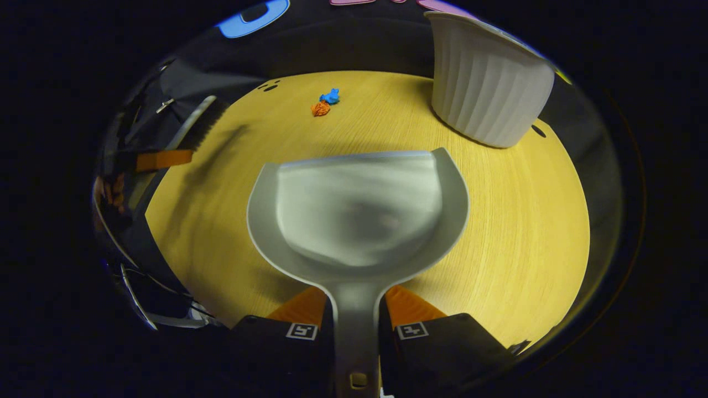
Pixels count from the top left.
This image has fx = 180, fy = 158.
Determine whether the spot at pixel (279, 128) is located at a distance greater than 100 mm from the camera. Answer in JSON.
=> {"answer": true}
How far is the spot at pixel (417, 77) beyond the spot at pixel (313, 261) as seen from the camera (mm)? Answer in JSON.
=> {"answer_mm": 189}
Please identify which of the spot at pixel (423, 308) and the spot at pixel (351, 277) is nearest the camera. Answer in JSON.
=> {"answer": "spot at pixel (423, 308)"}
